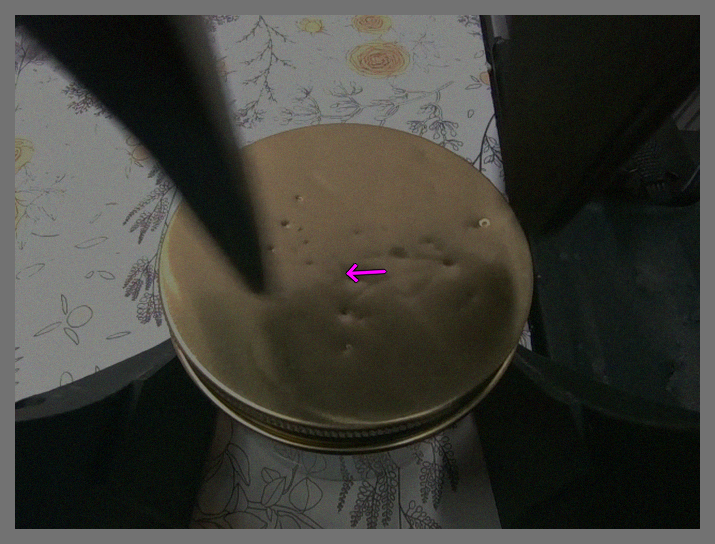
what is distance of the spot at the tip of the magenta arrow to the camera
91 mm
